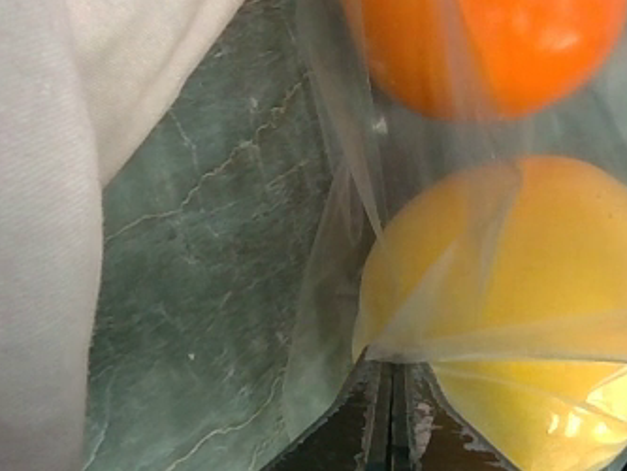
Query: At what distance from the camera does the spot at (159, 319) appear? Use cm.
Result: Its depth is about 14.9cm.
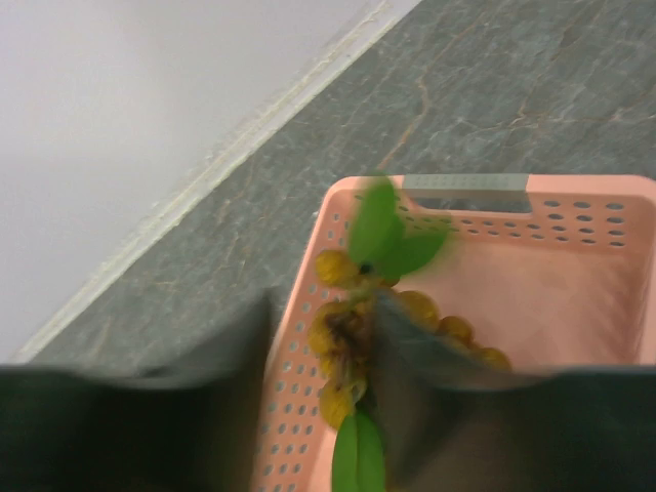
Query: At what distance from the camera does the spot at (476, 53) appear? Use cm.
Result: Its depth is about 38.2cm.
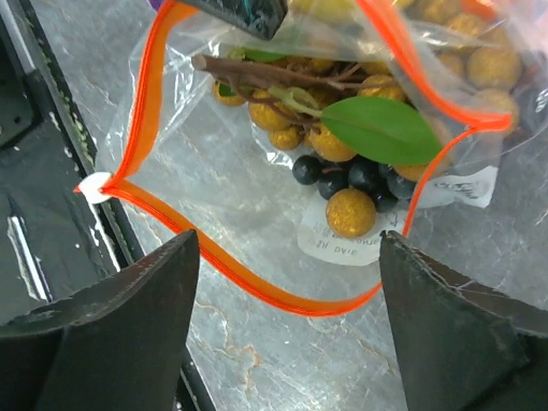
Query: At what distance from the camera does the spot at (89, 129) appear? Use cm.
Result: Its depth is about 33.5cm.
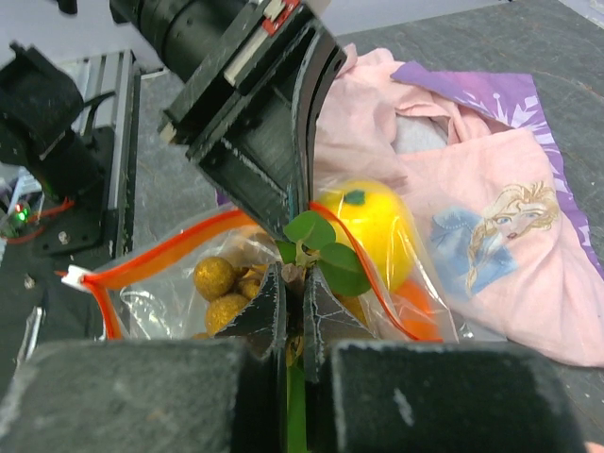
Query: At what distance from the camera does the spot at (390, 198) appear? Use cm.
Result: Its depth is about 23.2cm.
